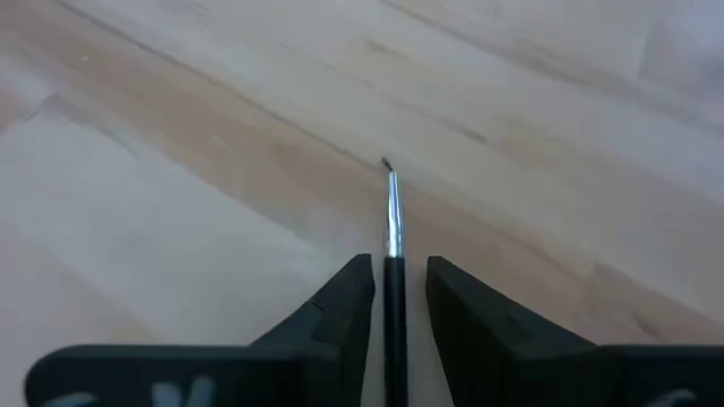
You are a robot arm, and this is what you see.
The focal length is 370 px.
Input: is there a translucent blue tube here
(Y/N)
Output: N
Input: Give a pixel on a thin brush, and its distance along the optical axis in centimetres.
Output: [391, 226], 10.6 cm
